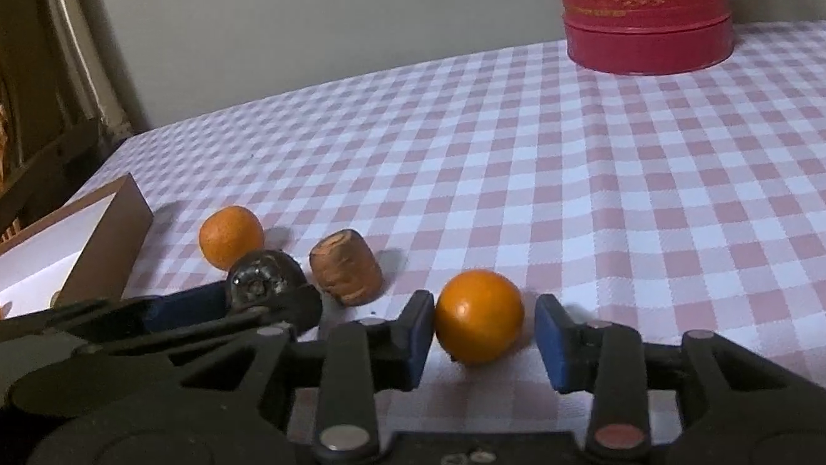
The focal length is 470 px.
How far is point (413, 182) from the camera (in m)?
0.279
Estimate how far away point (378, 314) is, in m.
0.192
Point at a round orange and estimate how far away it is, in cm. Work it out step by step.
Position in the image: (479, 309)
Endpoints: (447, 351), (508, 280)
Apparent size = √((508 - 447)² + (351 - 280)²) = 94 px
Actual size ≈ 2.9 cm
Depth = focal length × actual size / apparent size = 470 × 2.9 / 94 = 14.5 cm
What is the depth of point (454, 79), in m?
0.414
